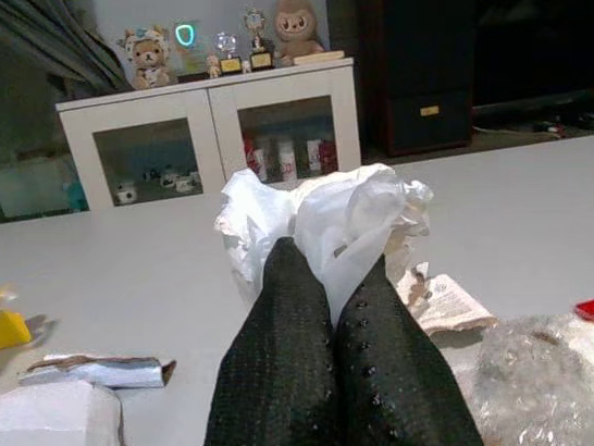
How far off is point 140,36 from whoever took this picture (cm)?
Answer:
Around 122.8cm.
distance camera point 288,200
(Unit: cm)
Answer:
The depth is 12.0cm.
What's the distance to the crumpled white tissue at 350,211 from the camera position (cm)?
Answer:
Roughly 8.9cm from the viewpoint.
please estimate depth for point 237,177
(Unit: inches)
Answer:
Roughly 5.0in from the viewpoint.
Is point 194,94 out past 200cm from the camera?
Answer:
nope
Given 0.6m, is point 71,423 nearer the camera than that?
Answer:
yep
